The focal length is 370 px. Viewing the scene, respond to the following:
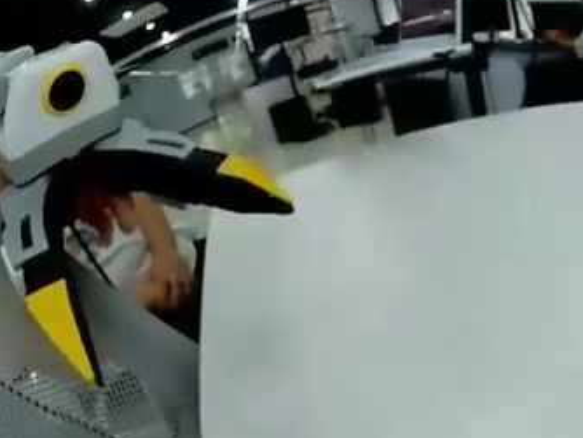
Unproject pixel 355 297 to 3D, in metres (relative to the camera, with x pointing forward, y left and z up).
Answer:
(0.238, -0.042, -0.052)

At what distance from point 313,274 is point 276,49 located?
3760 millimetres

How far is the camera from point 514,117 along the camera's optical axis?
49.3cm

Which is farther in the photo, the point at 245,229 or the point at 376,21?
the point at 376,21

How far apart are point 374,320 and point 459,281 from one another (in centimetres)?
6.2

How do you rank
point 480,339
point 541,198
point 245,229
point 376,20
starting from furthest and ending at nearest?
point 376,20, point 245,229, point 541,198, point 480,339

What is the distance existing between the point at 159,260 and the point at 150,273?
0.030 m

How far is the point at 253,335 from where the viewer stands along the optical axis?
24.0 centimetres

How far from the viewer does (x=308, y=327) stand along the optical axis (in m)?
0.229

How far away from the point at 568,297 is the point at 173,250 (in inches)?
27.43

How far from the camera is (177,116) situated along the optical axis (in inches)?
208.10

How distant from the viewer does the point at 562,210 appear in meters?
0.247

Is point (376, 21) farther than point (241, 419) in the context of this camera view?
Yes

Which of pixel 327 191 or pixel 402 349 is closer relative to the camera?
pixel 402 349

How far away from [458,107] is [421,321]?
94.53 inches

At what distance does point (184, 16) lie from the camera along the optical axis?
4.762m

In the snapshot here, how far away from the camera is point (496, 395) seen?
0.138 m

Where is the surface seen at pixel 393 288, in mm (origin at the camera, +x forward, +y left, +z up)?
(233, -67, -45)

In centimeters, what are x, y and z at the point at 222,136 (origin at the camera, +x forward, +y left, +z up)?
(473.5, 91.8, 109.5)

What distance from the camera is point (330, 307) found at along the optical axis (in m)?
0.239

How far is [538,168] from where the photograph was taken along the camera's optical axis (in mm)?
324

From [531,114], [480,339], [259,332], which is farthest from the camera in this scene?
[531,114]

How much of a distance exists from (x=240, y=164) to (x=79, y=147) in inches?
3.95
